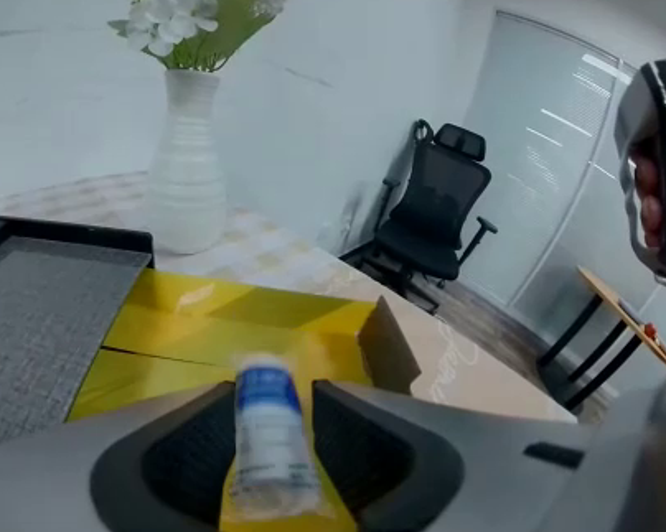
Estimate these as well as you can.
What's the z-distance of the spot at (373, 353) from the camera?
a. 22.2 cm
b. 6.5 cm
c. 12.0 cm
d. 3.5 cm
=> a. 22.2 cm
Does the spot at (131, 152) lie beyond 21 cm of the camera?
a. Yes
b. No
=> a. Yes
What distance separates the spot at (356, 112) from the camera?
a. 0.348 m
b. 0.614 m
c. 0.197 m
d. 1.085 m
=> d. 1.085 m
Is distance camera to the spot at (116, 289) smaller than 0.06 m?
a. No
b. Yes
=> a. No
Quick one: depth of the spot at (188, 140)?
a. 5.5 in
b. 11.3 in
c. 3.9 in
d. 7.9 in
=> d. 7.9 in
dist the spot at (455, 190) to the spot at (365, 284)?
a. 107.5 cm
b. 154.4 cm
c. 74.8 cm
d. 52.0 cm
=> b. 154.4 cm
